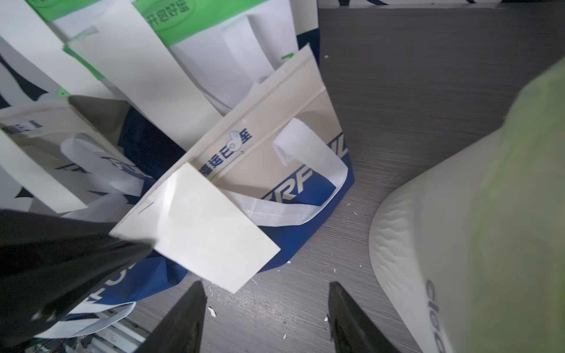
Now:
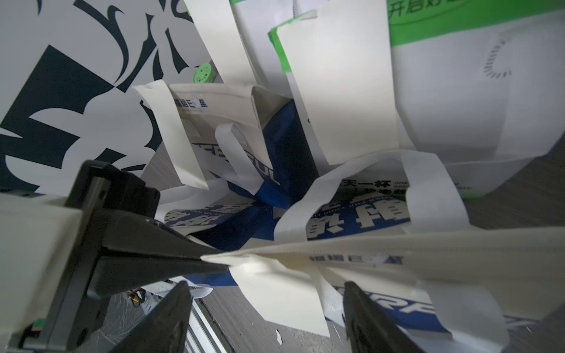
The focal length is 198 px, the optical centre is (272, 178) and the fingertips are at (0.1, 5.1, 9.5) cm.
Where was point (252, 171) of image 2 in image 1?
[125, 175]
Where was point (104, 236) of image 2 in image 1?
out of view
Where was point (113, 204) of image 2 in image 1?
out of view
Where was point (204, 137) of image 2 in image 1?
[62, 158]
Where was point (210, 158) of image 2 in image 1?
[83, 177]
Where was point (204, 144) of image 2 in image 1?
[68, 166]
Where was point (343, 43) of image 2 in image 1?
[131, 48]
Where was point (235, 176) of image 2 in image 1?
[112, 186]
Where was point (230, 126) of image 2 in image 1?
[72, 138]
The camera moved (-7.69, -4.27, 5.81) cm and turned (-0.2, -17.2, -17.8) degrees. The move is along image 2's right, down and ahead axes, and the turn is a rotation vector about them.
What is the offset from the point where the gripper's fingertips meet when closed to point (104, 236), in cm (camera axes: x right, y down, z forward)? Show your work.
Match in image 1: out of view, so can't triangulate
Estimated depth ≈ 12.0 cm
Right of the camera ≈ -10.1 cm
Down from the camera ≈ 3.3 cm
Offset = (right, down, depth) − fingertips = (-10.1, 3.3, 12.0) − (0.1, 5.1, 9.5) = (-10.2, -1.8, 2.5) cm
Would closing now pinch that exact spot? no
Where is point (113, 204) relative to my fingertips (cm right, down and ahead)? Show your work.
Match in image 1: out of view, so can't triangulate
Estimated depth ≈ 14.4 cm
Right of the camera = (x − centre x) × depth ÷ focal length = (113 − 272) × 14.4 ÷ 198 = -11.6 cm
Down from the camera = (y − centre y) × depth ÷ focal length = (204 − 178) × 14.4 ÷ 198 = 1.9 cm
Offset = (right, down, depth) − fingertips = (-11.6, 1.9, 14.4) − (0.1, 5.1, 9.5) = (-11.7, -3.2, 4.9) cm
Would closing now pinch that exact spot? no
